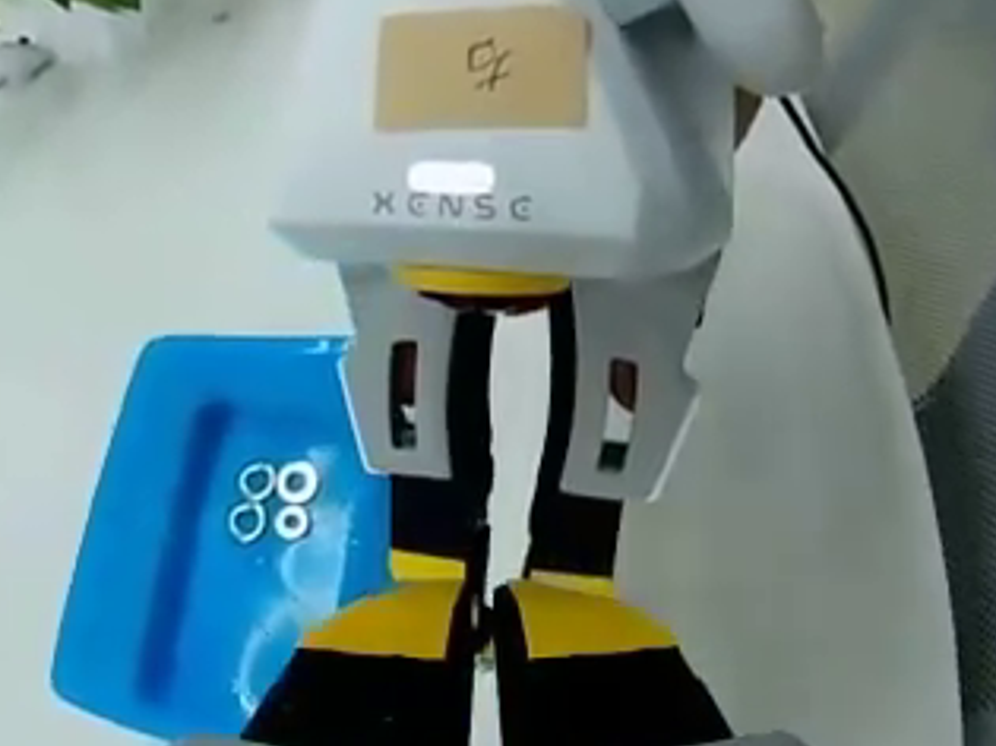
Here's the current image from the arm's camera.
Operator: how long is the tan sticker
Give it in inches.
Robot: 1.0 in.
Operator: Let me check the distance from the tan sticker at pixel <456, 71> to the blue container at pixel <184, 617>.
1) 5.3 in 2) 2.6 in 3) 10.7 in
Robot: 3
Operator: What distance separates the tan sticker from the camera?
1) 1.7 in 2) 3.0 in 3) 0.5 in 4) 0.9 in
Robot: 2
